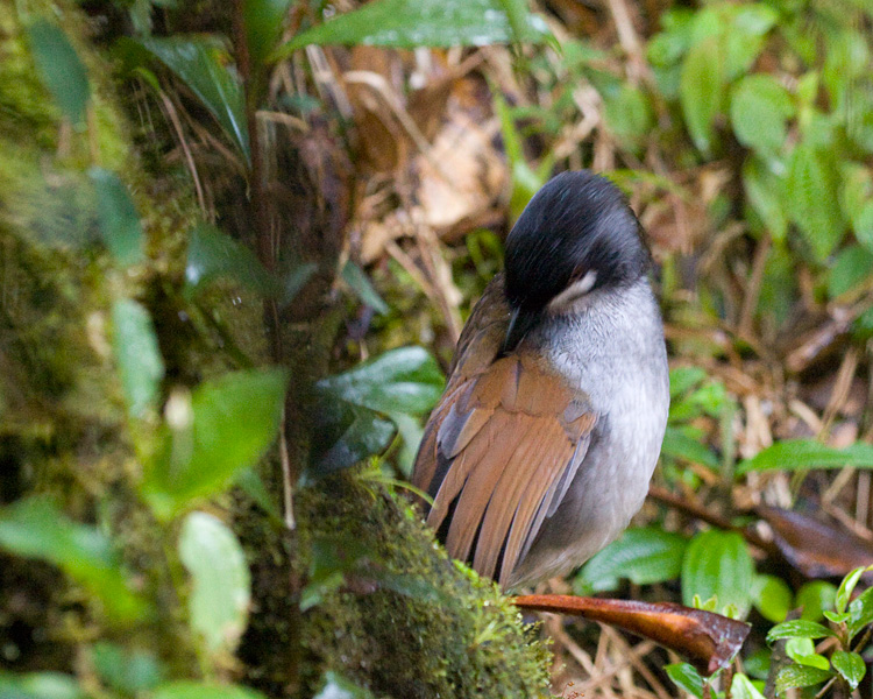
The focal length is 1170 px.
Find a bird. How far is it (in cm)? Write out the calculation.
Position in the image: (551, 394)
Edge pixels: (505, 586), (603, 177)
Size in pixels = √((603 - 505)² + (586 - 177)²) = 421 px
True size ≈ 13.3 cm
Depth = focal length · true size / size in pixels = 1170 · 13.3 / 421 = 37.0 cm
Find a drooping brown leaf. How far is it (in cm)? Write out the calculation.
Position in the image: (657, 625)
Edge pixels: (519, 597), (740, 645)
Size in pixels = √((740 - 519)² + (645 - 597)²) = 226 px
True size ≈ 5.8 cm
Depth = focal length · true size / size in pixels = 1170 · 5.8 / 226 = 30.0 cm
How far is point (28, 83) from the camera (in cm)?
24.7
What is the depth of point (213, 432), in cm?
22.0
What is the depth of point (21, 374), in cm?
23.2
